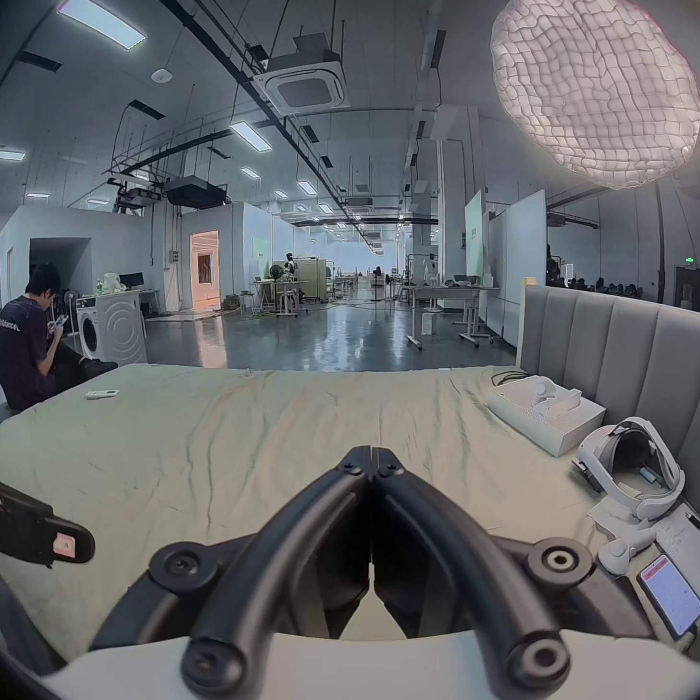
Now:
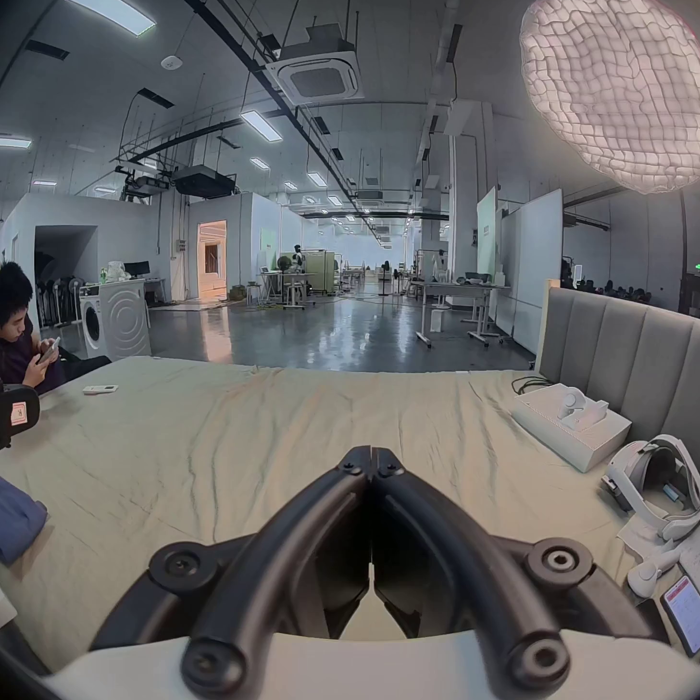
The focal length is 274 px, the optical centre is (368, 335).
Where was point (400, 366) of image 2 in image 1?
[393, 368]
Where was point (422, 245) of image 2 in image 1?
[413, 250]
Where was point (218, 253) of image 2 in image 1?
[211, 263]
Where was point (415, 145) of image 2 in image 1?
[403, 151]
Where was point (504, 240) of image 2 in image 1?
[492, 241]
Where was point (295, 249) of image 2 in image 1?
[287, 257]
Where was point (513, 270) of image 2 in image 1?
[501, 271]
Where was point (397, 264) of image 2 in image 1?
[389, 269]
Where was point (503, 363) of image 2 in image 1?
[493, 362]
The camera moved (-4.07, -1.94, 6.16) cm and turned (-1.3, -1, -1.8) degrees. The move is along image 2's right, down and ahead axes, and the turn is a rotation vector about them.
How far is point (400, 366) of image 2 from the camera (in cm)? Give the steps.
Same point in image 1: (393, 368)
Lens distortion: small
With the camera's turn undone = (393, 368) rotated by (1.3, 1, 1.8) degrees = (397, 363)
Disparity in x = 397 - 400 = -3 px, too small to triangulate
Depth by eye ≈ 255.6 cm
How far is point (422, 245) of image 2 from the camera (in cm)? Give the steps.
Same point in image 1: (413, 250)
Lens distortion: small
With the camera's turn undone = (413, 250) rotated by (1.3, 1, 1.8) degrees = (421, 244)
Disparity in x = 421 - 422 = -1 px, too small to triangulate
Depth by eye ≈ 697.0 cm
